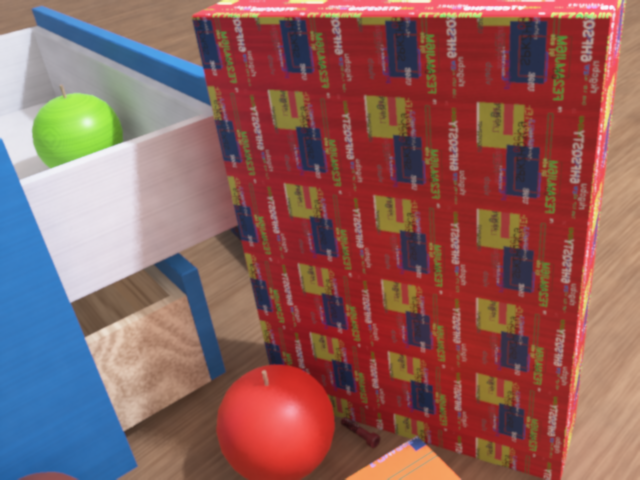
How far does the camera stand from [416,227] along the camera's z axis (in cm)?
33.7

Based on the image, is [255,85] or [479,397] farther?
[479,397]

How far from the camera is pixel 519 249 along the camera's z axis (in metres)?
0.316

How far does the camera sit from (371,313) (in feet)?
1.265

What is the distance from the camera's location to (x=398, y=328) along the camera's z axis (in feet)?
1.253

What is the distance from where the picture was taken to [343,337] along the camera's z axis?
40.8 cm

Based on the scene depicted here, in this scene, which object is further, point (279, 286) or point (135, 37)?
point (135, 37)

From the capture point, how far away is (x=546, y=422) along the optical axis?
368 mm

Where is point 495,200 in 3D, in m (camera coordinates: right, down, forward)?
(0.082, -0.019, 0.308)

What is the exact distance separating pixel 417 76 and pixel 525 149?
2.26 inches

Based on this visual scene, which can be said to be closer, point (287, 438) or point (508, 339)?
point (508, 339)

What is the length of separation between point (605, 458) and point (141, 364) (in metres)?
0.300

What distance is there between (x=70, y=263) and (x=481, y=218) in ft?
0.765

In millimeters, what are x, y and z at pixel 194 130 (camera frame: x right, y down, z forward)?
(-76, -66, 398)

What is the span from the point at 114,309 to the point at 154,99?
0.196 metres

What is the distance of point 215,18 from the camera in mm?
326

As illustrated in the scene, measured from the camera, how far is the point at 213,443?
449mm
